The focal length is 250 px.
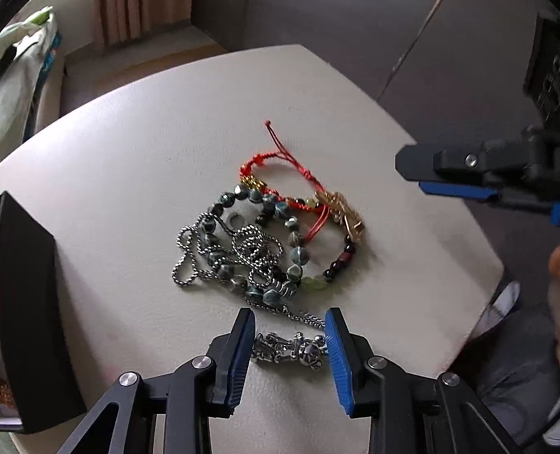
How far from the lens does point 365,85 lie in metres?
0.58

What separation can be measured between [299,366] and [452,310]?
12.1 cm

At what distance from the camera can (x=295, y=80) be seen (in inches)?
8.82

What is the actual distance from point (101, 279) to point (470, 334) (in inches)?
10.00

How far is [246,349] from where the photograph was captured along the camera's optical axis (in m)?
0.09

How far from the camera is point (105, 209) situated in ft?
0.44

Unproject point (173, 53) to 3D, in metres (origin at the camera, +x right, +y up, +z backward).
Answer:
(-0.536, 0.892, -0.962)

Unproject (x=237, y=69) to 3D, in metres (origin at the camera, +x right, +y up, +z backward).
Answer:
(-0.044, 0.162, -0.219)

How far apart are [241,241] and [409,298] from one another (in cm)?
11.5

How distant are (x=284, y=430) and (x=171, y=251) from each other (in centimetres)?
11.6

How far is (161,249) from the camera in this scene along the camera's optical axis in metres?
0.13

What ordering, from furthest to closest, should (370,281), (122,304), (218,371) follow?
(370,281)
(122,304)
(218,371)

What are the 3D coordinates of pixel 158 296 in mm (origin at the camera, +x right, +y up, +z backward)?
(-66, -36, -120)

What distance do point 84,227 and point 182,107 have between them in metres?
0.12

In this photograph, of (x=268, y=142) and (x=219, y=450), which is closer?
(x=219, y=450)

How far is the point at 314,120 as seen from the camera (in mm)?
201

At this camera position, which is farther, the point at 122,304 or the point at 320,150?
the point at 320,150

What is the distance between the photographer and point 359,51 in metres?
0.53

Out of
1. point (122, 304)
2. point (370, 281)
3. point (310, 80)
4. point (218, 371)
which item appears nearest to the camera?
point (218, 371)

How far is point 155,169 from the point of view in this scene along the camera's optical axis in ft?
0.50

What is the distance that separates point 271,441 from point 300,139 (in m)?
0.20

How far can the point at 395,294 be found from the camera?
0.15 meters
